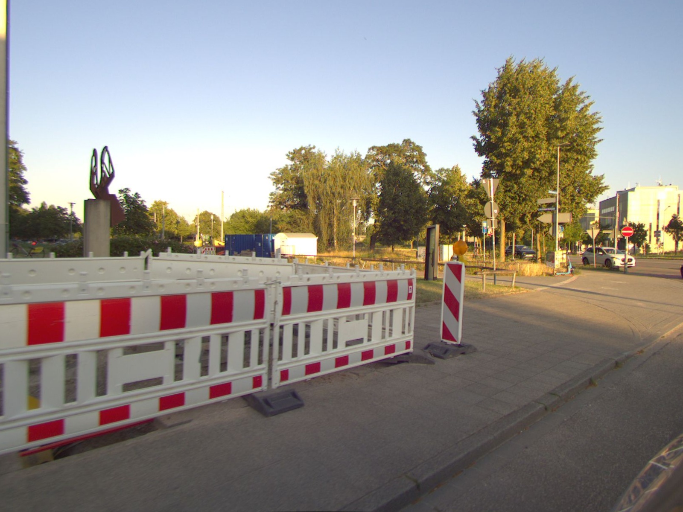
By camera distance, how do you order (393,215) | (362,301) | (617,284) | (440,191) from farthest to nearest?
(440,191) > (393,215) > (617,284) > (362,301)

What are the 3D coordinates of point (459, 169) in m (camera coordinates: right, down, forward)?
(15.30, -10.80, 55.70)

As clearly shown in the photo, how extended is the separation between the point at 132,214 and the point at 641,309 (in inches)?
1499

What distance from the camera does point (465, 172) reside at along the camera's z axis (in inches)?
2172

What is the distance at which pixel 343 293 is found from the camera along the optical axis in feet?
14.2

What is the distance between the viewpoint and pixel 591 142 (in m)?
24.1

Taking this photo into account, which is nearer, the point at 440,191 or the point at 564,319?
the point at 564,319

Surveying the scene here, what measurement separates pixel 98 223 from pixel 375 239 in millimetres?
31694

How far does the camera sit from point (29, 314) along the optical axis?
2453 millimetres

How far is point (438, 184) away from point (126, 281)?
163 feet

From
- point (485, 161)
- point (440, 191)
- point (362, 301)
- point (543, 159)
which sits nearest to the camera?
point (362, 301)

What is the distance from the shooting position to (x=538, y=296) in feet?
40.1

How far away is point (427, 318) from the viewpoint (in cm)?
797

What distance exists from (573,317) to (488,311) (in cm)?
160

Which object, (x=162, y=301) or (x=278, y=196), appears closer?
(x=162, y=301)

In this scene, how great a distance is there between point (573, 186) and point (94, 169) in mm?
31308

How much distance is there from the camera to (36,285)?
494cm

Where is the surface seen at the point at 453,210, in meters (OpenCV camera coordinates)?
(14.03, -5.51, 53.73)

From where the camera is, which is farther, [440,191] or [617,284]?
[440,191]

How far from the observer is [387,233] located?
43.4 metres

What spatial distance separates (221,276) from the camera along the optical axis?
609 centimetres

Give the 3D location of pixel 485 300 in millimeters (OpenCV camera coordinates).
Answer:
(3624, 1062, 10859)

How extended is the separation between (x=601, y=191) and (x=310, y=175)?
25999mm
